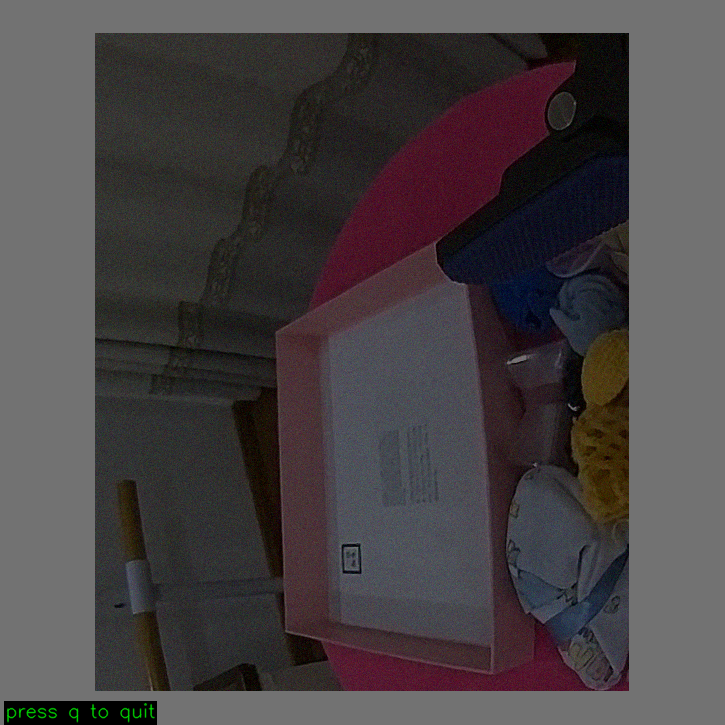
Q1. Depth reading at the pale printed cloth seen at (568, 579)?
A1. Approx. 0.279 m

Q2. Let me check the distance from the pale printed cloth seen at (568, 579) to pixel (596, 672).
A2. Approx. 0.057 m

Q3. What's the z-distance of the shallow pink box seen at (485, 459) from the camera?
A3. Approx. 0.320 m

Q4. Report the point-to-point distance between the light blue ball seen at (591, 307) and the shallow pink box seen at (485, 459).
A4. Approx. 0.102 m

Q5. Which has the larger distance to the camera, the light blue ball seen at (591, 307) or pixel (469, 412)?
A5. Pixel (469, 412)

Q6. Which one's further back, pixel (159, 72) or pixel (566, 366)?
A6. Pixel (159, 72)

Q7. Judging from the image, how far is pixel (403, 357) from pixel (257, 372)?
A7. Approx. 1.454 m

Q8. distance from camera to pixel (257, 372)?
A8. Approx. 1.862 m

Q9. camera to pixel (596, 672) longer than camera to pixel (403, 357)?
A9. Nope

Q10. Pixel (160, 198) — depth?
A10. Approx. 1.270 m

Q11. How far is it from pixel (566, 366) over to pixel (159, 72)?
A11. Approx. 1.097 m

